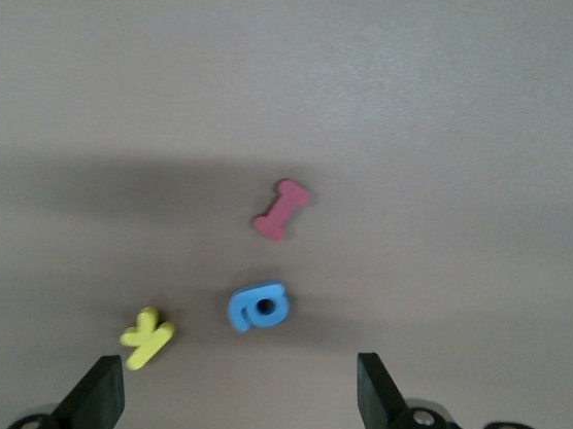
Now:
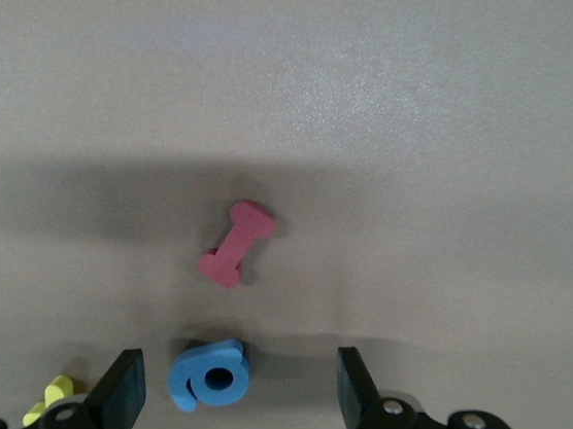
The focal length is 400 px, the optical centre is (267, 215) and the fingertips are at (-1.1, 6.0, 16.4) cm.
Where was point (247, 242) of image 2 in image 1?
[290, 208]
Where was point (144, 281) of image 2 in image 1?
[212, 237]
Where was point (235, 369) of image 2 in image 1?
[278, 300]
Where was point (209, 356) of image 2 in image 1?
[259, 290]
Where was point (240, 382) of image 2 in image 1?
[282, 309]
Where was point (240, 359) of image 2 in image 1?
[282, 293]
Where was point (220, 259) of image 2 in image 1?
[269, 221]
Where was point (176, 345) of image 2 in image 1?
[234, 283]
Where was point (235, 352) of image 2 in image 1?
[278, 288]
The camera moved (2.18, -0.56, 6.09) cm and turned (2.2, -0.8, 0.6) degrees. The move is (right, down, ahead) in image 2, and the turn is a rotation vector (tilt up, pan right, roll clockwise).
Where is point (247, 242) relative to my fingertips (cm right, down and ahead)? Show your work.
Same point in image 1: (290, 208)
Lens distortion: small
Corrected for the turn = (290, 208) rotated by (-2.2, 0.8, -0.6) degrees = (296, 223)
Disparity in x = 296 - 247 = 49 px
Pixels from centre = 296 - 267 = 29 px
Depth = (focal length * move right - pixels from centre * move ahead) / disparity = (400 * 2.18 - 29 * 6.09) / 49 = (872 - 176.61) / 49 = 695.39 / 49 = 14.2 cm
Right of the camera = (x - centre x) * depth / focal length = (247 - 267) * 14.2 / 400 = -0.7 cm
Down from the camera = (y - centre y) * depth / focal length = (242 - 215) * 14.2 / 400 = 1.0 cm
Offset = (right, down, depth) - fingertips = (-0.7, 1.0, 14.2) - (-1.1, 6.0, 16.4) = (0.4, -5.0, -2.2) cm
Between the fingers? no
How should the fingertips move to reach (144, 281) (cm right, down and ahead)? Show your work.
Same point in image 1: (212, 237)
Lens distortion: small
Corrected for the turn = (212, 237) rotated by (-2.2, 0.8, -0.6) degrees = (218, 253)
Disparity in x = 218 - 144 = 74 px
Pixels from centre = 218 - 267 = -49 px
Depth = (focal length * move right - pixels from centre * move ahead) / disparity = (400 * 2.18 - (-49) * 6.09) / 74 = (872 - (-298.41)) / 74 = 1170.41 / 74 = 15.8 cm
Right of the camera = (x - centre x) * depth / focal length = (144 - 267) * 15.8 / 400 = -4.9 cm
Down from the camera = (y - centre y) * depth / focal length = (281 - 215) * 15.8 / 400 = 2.6 cm
Offset = (right, down, depth) - fingertips = (-4.9, 2.6, 15.8) - (-1.1, 6.0, 16.4) = (-3.8, -3.4, -0.6) cm
Between the fingers? no
